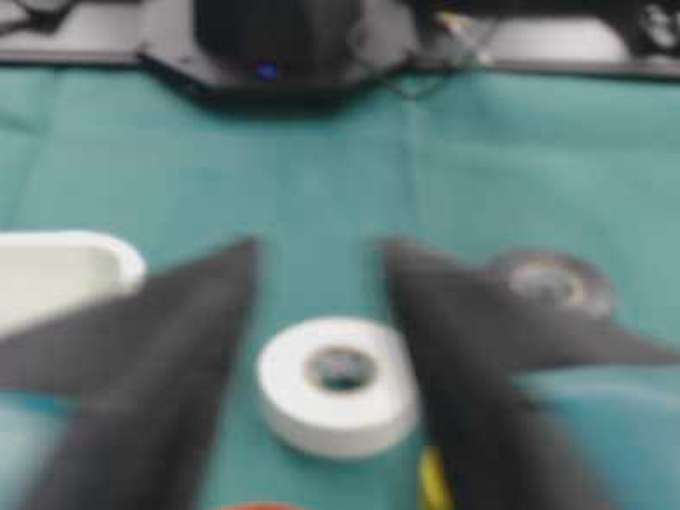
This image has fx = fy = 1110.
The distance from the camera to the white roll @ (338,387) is 541 mm.
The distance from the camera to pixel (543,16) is 954 mm.
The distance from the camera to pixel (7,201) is 676 mm.
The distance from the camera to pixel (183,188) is 694 mm.
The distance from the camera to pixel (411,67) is 850 mm.
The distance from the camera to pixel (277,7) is 802 mm.
